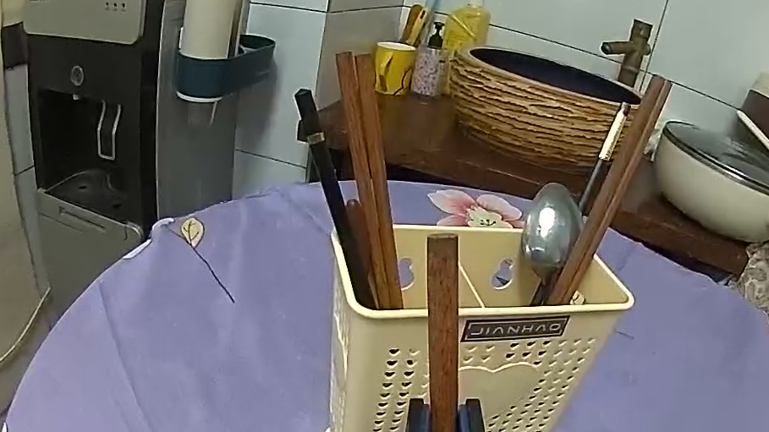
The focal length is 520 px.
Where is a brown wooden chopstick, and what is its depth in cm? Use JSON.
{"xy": [442, 327], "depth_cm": 10.9}
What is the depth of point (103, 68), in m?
0.612
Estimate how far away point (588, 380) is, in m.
0.428
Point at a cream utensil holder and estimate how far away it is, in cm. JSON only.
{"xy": [492, 378], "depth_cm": 24.8}
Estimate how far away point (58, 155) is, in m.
0.745
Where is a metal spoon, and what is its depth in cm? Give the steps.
Location: (552, 234)
Edges: (522, 231), (569, 255)
Size in pixels = √((569 - 522)² + (255 - 231)²) = 53 px
Physical size ≈ 2.9 cm
Distance = focal length · physical size / size in pixels = 520 · 2.9 / 53 = 28.5 cm
